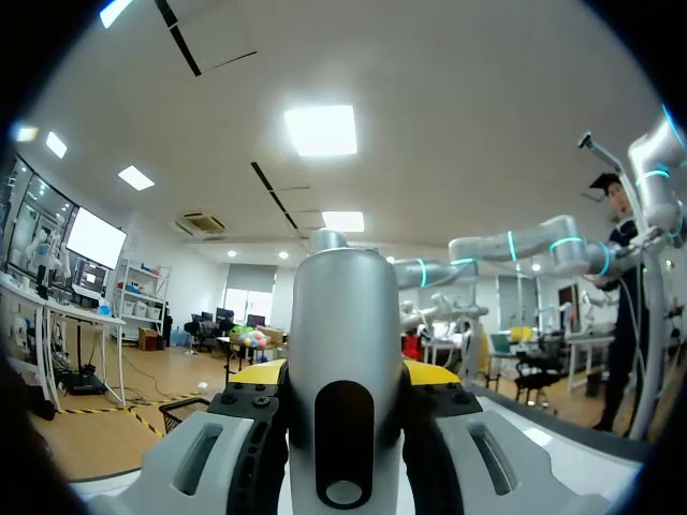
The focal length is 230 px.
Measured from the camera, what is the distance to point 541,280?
4.007 m

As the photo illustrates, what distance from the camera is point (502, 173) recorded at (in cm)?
202.8

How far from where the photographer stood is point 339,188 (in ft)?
8.976

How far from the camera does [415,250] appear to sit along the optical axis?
4326mm

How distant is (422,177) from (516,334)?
380.1 cm

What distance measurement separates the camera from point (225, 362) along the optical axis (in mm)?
3823

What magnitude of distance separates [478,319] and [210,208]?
402.4 cm

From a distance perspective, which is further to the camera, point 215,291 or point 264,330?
point 215,291

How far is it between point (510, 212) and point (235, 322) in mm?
6082

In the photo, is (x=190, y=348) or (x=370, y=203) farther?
(x=190, y=348)

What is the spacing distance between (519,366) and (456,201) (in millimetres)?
2252

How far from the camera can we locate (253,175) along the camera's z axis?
2.441 metres

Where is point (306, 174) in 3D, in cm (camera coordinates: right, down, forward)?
(-49.7, -107.0, 247.5)

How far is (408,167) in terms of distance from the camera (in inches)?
89.23

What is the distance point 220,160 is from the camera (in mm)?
2111

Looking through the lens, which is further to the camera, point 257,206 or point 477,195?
point 257,206

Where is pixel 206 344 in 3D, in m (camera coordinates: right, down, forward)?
(-3.368, 1.874, 4.385)

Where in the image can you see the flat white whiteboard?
(569,456)
